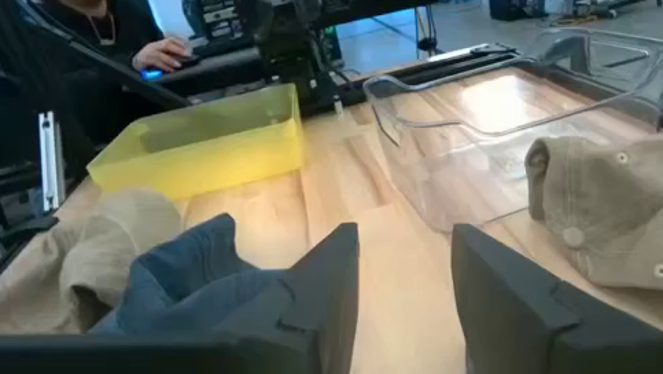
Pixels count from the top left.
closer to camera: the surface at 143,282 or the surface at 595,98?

surface at 143,282

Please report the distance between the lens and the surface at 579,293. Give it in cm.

6.8

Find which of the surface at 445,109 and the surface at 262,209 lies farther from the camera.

surface at 445,109

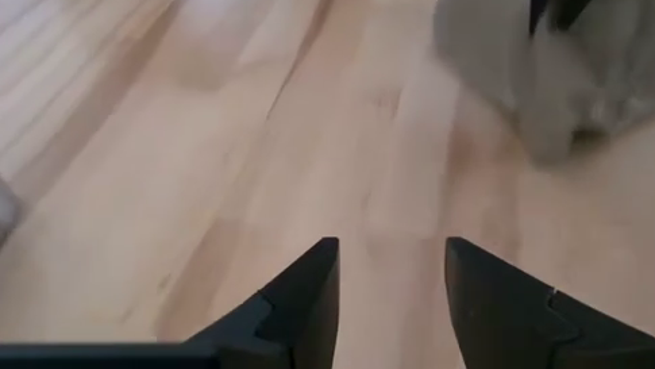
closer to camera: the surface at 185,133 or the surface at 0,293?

surface at 0,293

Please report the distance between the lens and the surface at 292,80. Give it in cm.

35.6

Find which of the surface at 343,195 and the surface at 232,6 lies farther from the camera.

surface at 232,6

